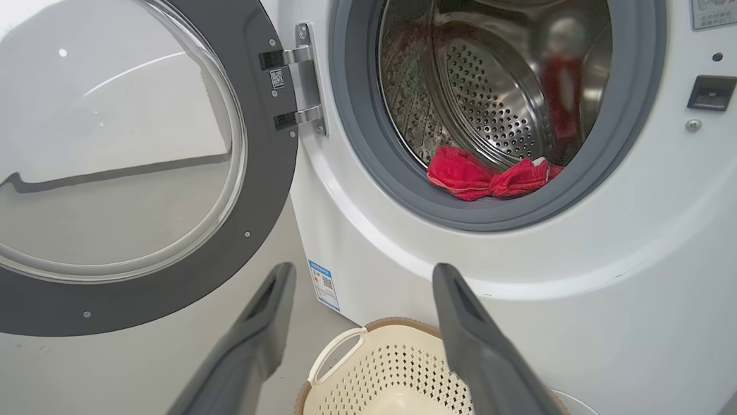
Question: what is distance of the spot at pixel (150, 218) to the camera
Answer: 403 millimetres

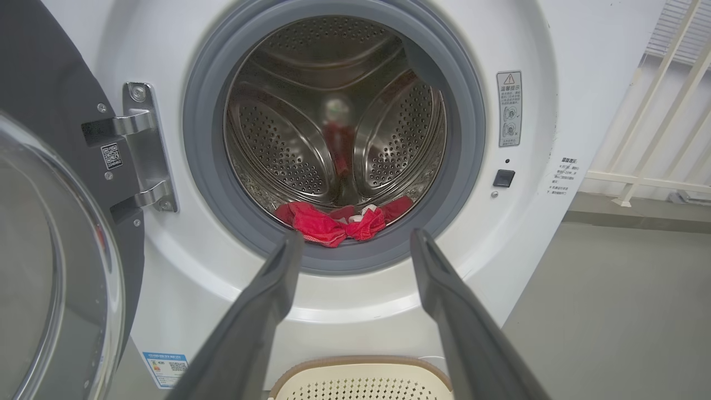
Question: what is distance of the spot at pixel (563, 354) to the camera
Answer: 675 millimetres

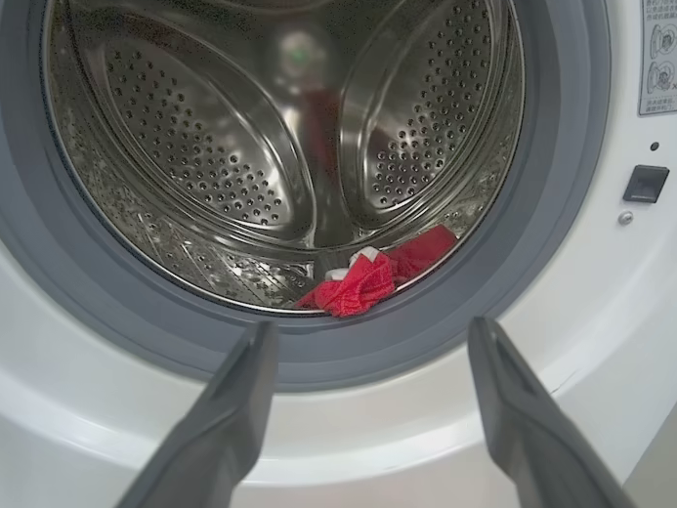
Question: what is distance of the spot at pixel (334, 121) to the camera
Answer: 605 millimetres

